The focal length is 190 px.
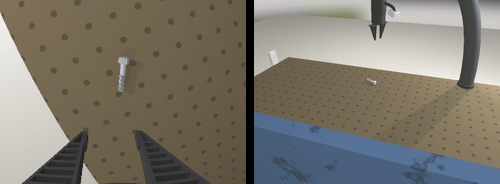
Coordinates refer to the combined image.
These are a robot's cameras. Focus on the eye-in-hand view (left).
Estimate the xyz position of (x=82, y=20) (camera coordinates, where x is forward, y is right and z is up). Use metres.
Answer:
(0.349, -0.076, 0.137)

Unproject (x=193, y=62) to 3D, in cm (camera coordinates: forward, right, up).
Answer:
(40.2, 15.5, 6.3)

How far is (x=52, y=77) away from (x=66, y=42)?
0.259 ft

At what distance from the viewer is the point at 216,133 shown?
0.482 meters

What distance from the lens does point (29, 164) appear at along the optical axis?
1.390 metres

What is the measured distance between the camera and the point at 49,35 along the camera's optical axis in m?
0.352

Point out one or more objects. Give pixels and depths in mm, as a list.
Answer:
- bolt (122, 71): 380 mm

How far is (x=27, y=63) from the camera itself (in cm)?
36.8

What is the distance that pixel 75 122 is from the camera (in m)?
0.429

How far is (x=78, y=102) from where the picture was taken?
411 mm

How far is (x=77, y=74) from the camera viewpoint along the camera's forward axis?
1.272 feet

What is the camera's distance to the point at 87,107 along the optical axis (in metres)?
0.418
